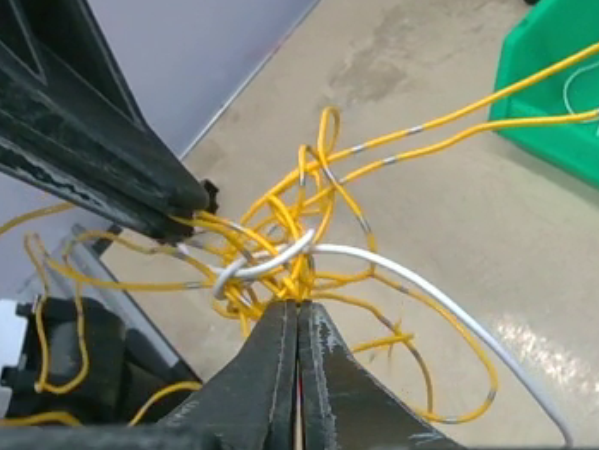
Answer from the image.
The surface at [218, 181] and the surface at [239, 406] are 59 centimetres apart.
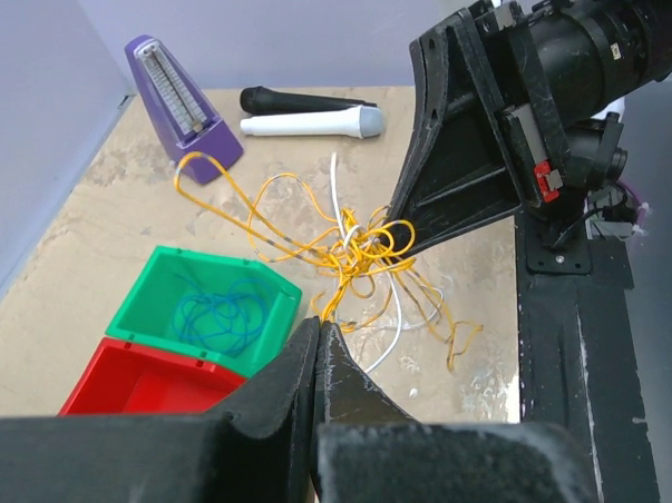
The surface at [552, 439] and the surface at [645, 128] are 73 centimetres apart.
